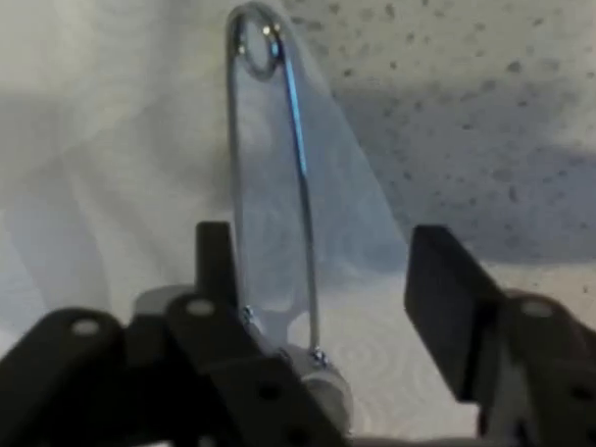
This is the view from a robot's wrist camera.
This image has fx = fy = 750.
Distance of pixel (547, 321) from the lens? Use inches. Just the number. 5.2
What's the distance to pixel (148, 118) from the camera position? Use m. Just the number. 0.185
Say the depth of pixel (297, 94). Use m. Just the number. 0.176
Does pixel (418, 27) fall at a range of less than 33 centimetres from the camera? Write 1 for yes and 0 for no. 1
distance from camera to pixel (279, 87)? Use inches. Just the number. 6.9
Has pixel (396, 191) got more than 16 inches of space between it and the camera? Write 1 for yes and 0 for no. 0
